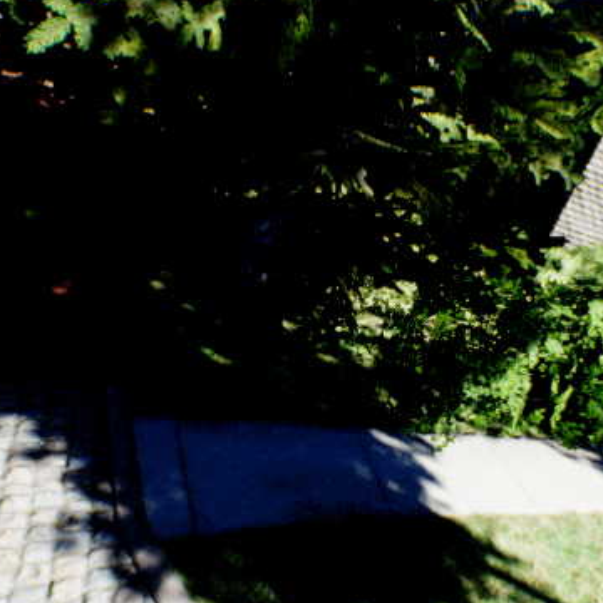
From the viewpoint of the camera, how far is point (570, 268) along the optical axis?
9.00 m

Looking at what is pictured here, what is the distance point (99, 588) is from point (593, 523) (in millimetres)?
4543

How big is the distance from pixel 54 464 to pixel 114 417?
2.02 ft

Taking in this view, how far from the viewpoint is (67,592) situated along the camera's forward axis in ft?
10.4

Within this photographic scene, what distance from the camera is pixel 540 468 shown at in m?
5.61

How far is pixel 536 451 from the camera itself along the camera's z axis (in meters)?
5.90

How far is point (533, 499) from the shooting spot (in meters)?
5.06

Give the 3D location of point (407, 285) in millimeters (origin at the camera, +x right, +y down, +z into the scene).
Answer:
(1683, -224, 8188)

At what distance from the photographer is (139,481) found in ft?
13.1

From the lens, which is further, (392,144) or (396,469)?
(392,144)

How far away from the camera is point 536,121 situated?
13.7 feet

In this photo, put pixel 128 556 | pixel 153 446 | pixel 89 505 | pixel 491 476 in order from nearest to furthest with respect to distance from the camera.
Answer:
pixel 128 556 < pixel 89 505 < pixel 153 446 < pixel 491 476

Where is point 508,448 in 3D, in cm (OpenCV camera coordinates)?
(239, 169, 579)

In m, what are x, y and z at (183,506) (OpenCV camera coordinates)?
(-0.82, 1.48, 3.88)

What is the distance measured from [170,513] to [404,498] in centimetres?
199

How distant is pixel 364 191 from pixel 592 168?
610 cm

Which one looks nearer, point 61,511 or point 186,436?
point 61,511

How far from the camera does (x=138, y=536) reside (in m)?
3.57

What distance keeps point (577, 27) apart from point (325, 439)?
3.96 meters

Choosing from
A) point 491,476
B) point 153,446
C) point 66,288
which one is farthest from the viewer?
point 66,288

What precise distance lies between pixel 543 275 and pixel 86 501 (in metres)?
7.94

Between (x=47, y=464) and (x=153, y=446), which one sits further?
(x=153, y=446)

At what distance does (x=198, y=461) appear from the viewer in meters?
4.33
